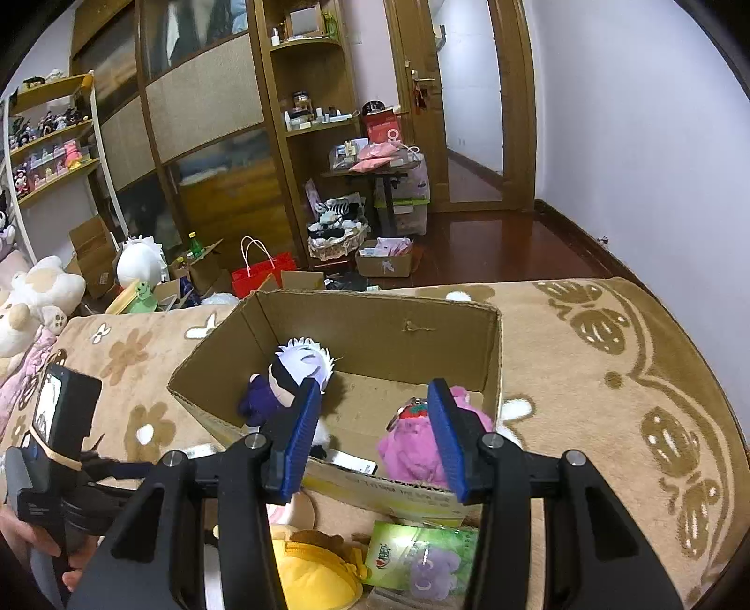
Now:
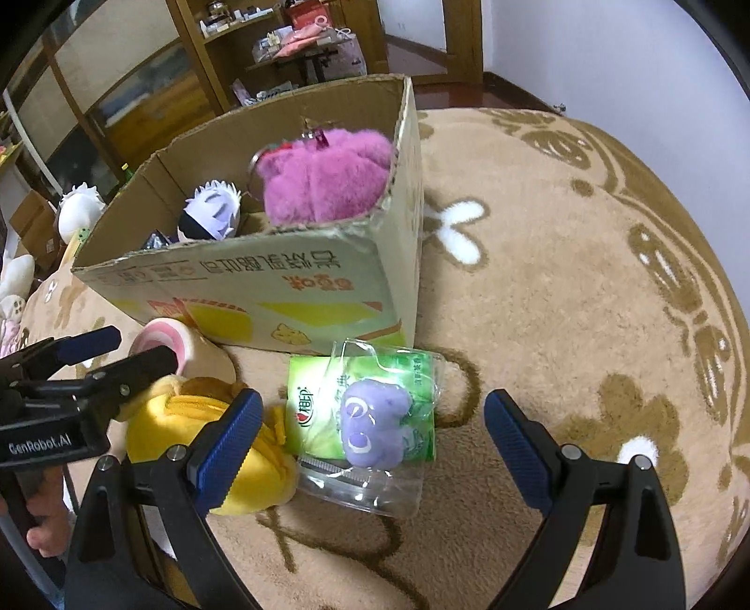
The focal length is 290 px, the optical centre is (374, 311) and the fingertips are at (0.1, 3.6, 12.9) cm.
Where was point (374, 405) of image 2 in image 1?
[438, 565]
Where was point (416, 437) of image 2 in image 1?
[458, 582]
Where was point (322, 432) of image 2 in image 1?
[392, 573]
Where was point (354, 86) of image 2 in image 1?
[455, 307]
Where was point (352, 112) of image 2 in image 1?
[448, 325]
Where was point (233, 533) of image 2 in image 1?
out of view
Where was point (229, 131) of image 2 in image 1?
[334, 304]
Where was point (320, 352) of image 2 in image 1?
[393, 515]
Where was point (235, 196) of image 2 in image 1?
[328, 362]
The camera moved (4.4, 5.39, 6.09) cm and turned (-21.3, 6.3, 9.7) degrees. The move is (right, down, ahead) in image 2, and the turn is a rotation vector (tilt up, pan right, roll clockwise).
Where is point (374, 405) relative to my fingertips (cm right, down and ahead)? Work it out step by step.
In image 1: (438, 565)
Lens distortion: too large to triangulate
Depth ≈ 11.4 cm
Right of the camera ≈ 0.0 cm
Down from the camera ≈ 3.9 cm
Offset = (right, down, depth) - fingertips = (0.0, 3.9, 11.4) - (0.1, 3.6, 12.9) = (-0.1, 0.3, -1.5) cm
Between the fingers? yes
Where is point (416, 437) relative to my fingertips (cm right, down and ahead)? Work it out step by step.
In image 1: (458, 582)
Lens distortion: too large to triangulate
Depth ≈ 11.7 cm
Right of the camera ≈ 1.8 cm
Down from the camera ≈ 5.5 cm
Offset = (right, down, depth) - fingertips = (1.8, 5.5, 11.7) - (0.1, 3.6, 12.9) = (1.7, 1.9, -1.2) cm
Between the fingers? maybe
